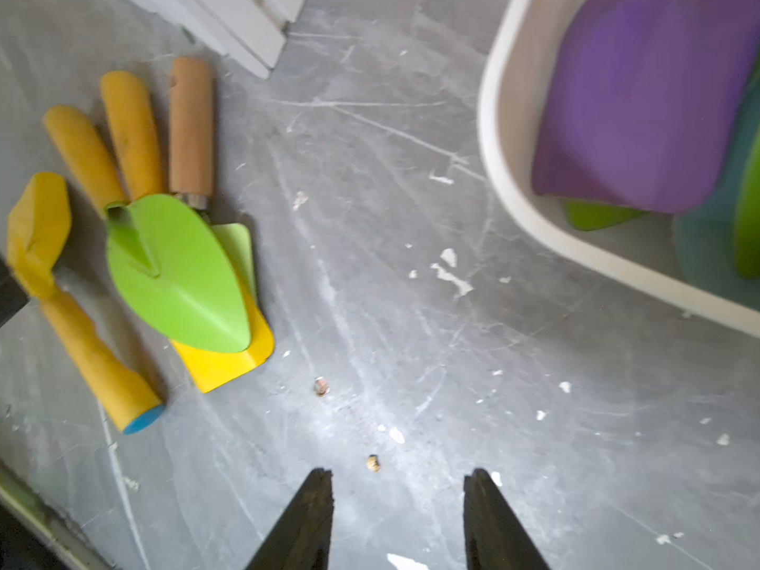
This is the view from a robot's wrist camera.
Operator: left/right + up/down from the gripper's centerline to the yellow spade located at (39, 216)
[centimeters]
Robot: Left: 24.8 centimetres / up: 1.8 centimetres
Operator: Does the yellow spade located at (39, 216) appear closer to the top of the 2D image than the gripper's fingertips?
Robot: Yes
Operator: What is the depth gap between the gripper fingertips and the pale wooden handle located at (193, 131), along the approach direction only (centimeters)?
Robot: About 16.6 centimetres
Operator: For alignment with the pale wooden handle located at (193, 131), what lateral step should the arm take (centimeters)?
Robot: Left: 12.0 centimetres
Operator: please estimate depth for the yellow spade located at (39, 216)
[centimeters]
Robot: About 24.8 centimetres
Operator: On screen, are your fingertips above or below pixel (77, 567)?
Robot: Above
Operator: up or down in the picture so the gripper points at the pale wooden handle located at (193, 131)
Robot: Up
